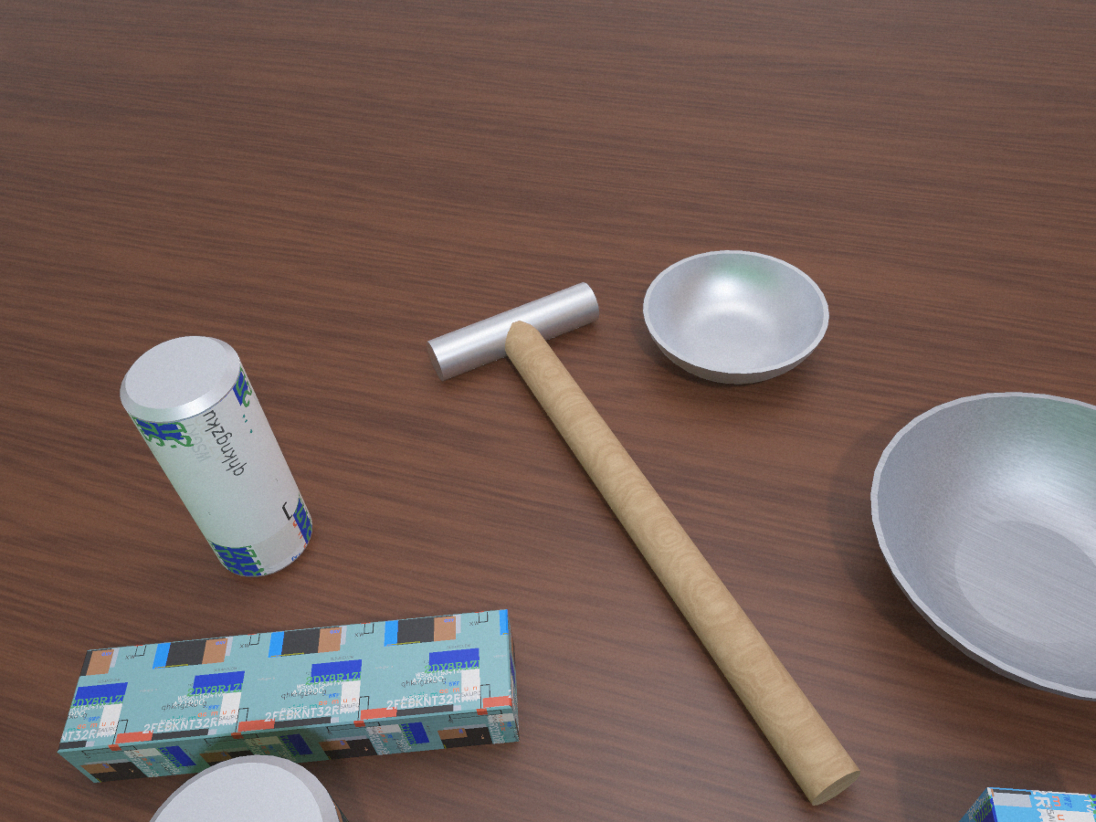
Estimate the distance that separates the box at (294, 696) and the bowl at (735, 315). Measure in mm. It comes to 356 mm.
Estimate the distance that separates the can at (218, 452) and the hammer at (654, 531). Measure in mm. It comes to 213 mm.
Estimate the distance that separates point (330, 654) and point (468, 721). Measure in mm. It comes to 70 mm.
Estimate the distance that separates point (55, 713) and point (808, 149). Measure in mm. It comes to 634 mm.
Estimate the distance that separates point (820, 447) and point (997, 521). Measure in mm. It comes to 99 mm.
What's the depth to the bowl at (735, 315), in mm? Roughly 593 mm from the viewpoint.
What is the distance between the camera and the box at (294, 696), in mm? It's 401 mm away.
